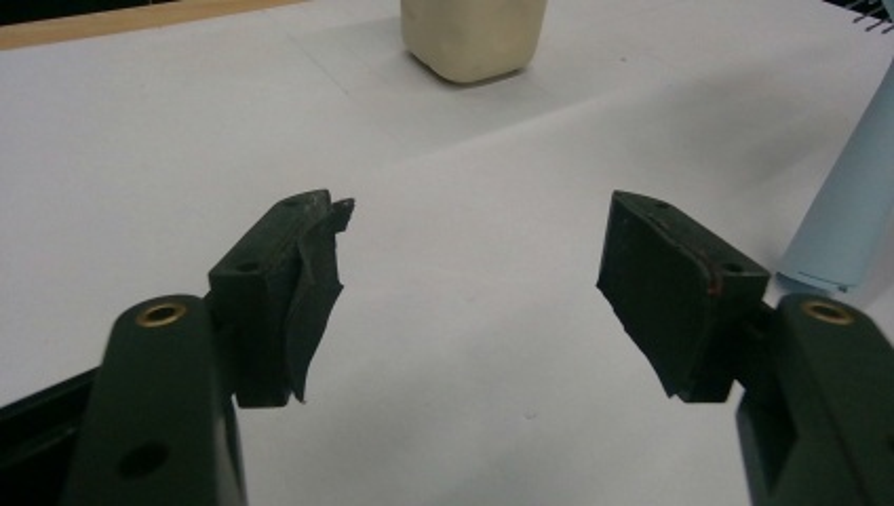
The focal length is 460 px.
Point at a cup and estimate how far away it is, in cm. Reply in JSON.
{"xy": [473, 36], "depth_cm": 28.6}
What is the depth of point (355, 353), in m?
0.18
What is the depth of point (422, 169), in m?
0.26
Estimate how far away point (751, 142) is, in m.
0.30
